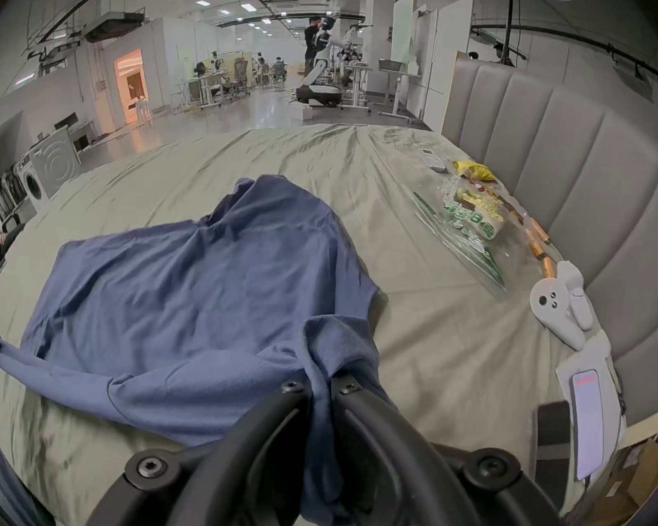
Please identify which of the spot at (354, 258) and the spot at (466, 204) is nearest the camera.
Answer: It's the spot at (354, 258).
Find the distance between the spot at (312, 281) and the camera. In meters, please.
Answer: The spot at (312, 281) sits about 0.286 meters away.
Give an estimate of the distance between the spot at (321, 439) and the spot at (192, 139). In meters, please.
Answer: About 1.016 meters, straight-line.
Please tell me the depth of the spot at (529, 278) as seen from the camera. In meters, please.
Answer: Close to 0.310 meters.
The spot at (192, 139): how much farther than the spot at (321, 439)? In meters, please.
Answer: That's about 0.660 meters.
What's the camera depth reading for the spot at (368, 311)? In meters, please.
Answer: Estimated at 0.255 meters.
